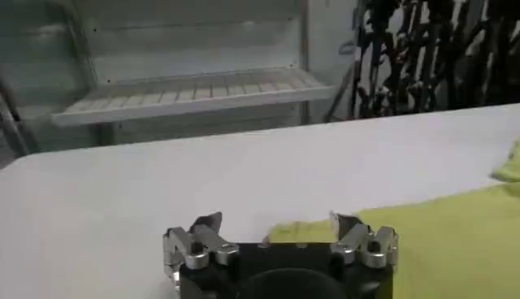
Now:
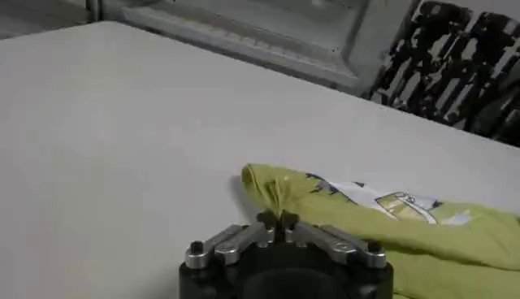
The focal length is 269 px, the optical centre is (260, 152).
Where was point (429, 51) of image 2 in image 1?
[387, 30]
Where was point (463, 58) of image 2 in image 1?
[421, 23]
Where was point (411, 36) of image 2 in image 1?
[362, 22]
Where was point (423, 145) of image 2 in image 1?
[483, 158]
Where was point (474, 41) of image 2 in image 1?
[425, 4]
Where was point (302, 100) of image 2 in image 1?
[309, 163]
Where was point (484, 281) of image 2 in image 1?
out of view
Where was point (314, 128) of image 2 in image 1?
[356, 212]
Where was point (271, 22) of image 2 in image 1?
[217, 63]
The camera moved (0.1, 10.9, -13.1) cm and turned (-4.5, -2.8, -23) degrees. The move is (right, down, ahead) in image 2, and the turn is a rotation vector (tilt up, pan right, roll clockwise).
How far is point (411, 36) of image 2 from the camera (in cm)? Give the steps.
In image 1: (362, 22)
Lens distortion: small
Corrected for the turn = (362, 22) rotated by (4.5, 2.8, 23) degrees = (431, 49)
Parallax in x = 431 - 411 = 20 px
Pixels from centre = 431 - 260 = 171 px
Depth = (focal length * move right - pixels from centre * move ahead) / parallax = (269 * 0.1 - 171 * (-13.1)) / 20 = (26.9 - (-2240.1)) / 20 = 2267 / 20 = 113.3 cm
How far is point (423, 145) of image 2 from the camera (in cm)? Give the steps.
In image 1: (483, 158)
Lens distortion: small
Corrected for the turn = (483, 158) rotated by (4.5, 2.8, 23) degrees = (486, 229)
Parallax in y = 229 - 145 = 84 px
Pixels from centre = 229 - 152 = 77 px
Depth = (focal length * move down - pixels from centre * move ahead) / parallax = (269 * 10.9 - 77 * (-13.1)) / 84 = (2932.1 - (-1008.7)) / 84 = 3940.8 / 84 = 46.9 cm
